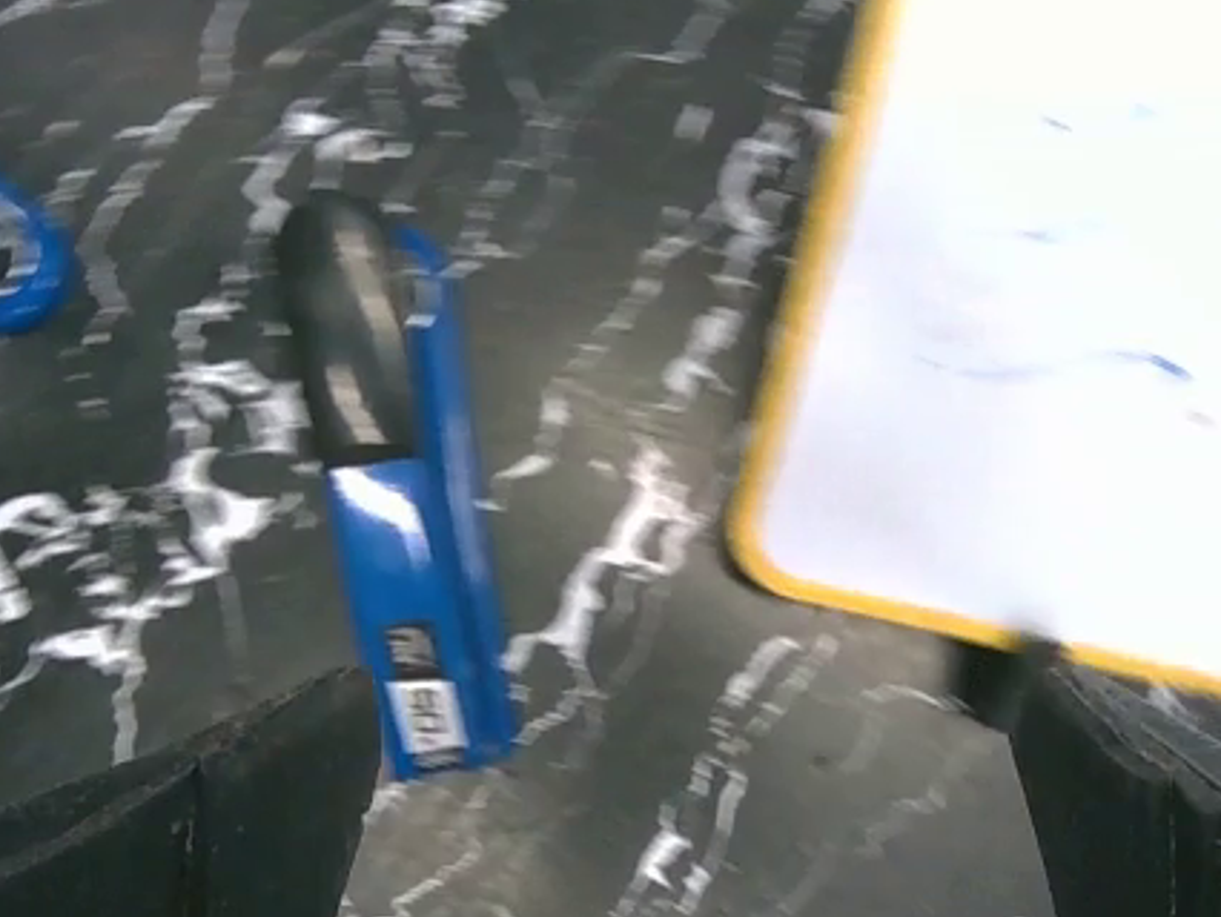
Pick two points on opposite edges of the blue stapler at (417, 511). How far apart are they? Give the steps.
Physical size ≈ 14.4 cm
Edges: (345, 195), (476, 767)
Size in pixels = √((476 - 345)² + (767 - 195)²) = 587 px
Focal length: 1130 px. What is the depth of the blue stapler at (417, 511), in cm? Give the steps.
Distance = focal length · physical size / size in pixels = 1130 · 14.4 / 587 = 27.7 cm
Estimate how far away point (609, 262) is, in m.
0.324
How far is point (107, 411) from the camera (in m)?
0.309
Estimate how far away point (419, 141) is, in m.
0.319
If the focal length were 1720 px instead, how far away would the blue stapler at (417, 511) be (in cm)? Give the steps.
Distance = focal length · physical size / size in pixels = 1720 · 14.4 / 587 = 42.2 cm
